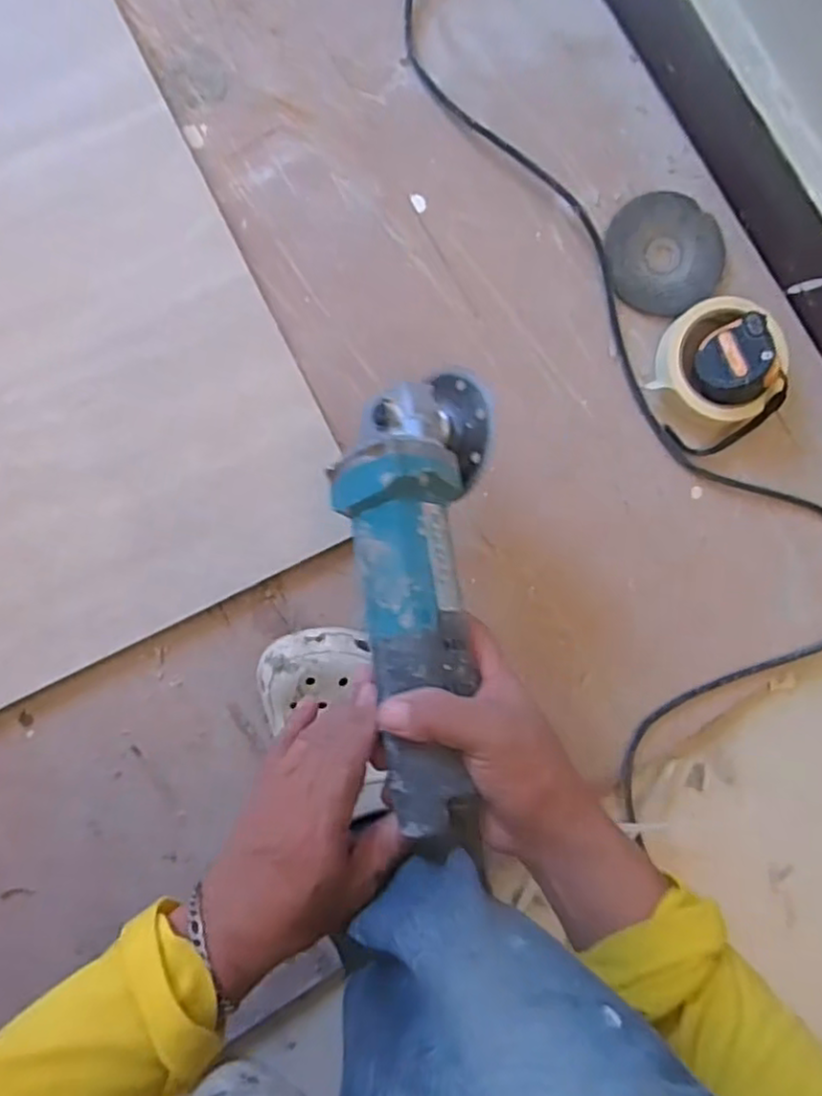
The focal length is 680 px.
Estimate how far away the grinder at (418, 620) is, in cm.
39.7
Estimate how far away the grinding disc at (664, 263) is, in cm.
56.7
